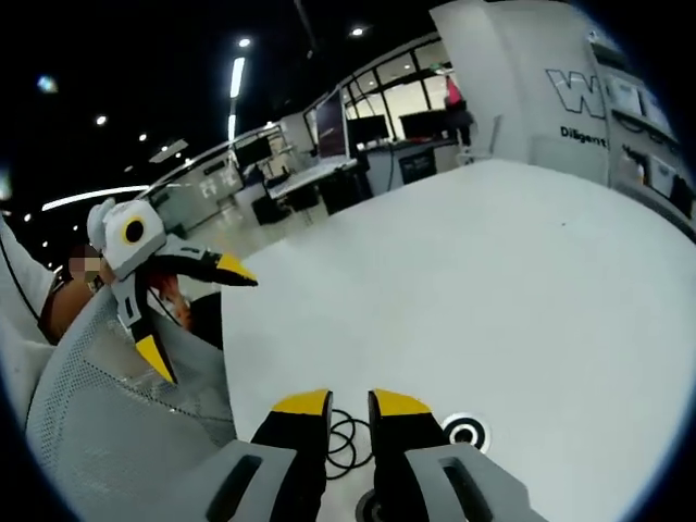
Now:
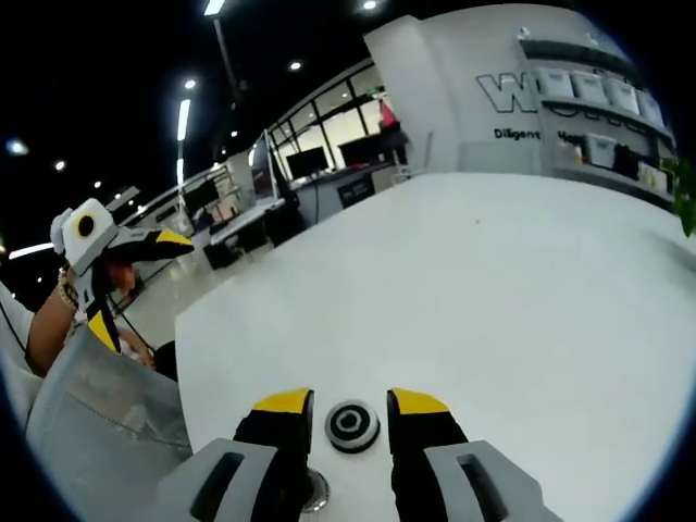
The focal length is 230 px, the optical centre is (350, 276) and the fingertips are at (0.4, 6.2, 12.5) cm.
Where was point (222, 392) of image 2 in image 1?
[268, 362]
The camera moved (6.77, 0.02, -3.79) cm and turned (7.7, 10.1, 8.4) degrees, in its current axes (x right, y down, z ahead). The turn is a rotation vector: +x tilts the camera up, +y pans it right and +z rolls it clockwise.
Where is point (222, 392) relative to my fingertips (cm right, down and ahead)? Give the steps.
In image 1: (268, 362)
Lens distortion: too large to triangulate
Depth ≈ 22.3 cm
Right of the camera ≈ -15.7 cm
Down from the camera ≈ 14.1 cm
From the fingertips = (right, down, depth) − fingertips = (-15.7, 14.1, 22.3) − (0.4, 6.2, 12.5) = (-16.1, 7.9, 9.8) cm
Between the fingers? no
